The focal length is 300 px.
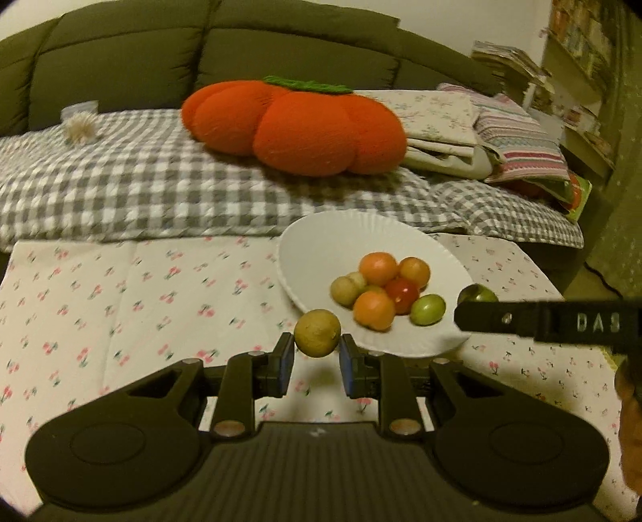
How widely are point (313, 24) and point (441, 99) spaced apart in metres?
0.430

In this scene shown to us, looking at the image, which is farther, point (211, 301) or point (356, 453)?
point (211, 301)

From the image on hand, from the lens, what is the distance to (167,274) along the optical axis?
0.276 m

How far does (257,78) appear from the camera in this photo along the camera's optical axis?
683 mm

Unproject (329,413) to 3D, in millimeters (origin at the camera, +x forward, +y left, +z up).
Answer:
(199, -9, -104)

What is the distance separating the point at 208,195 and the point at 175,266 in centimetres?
9.4

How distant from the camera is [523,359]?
0.268 meters

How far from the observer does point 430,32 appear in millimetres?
876

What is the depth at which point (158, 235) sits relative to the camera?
0.994 feet

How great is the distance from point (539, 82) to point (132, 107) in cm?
149.0

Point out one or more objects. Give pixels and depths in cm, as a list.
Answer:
- cherry-print cloth (141, 289): 25.3 cm
- grey checked blanket (141, 189): 30.1 cm
- orange pumpkin-shaped cushion (297, 125): 32.0 cm
- small yellow-brown fruit (317, 332): 14.1 cm

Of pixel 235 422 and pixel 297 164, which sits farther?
pixel 297 164

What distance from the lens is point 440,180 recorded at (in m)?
0.602

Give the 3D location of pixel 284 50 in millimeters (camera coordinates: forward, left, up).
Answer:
(668, 91, 611)

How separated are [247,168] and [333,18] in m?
0.686

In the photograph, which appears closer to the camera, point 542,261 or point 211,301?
point 211,301

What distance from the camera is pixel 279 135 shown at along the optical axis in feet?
1.042

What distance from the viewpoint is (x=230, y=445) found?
54 millimetres
